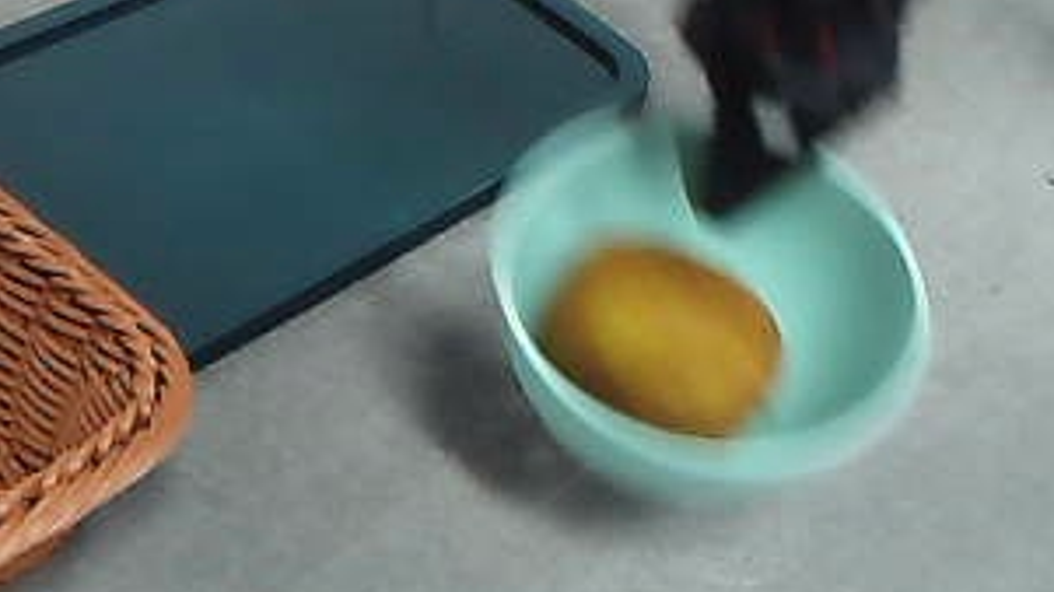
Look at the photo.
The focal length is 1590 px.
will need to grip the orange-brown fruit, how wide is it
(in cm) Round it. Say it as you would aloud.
seven centimetres

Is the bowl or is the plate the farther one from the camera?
the plate

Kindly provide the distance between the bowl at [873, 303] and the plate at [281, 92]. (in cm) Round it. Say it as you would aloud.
twenty-three centimetres

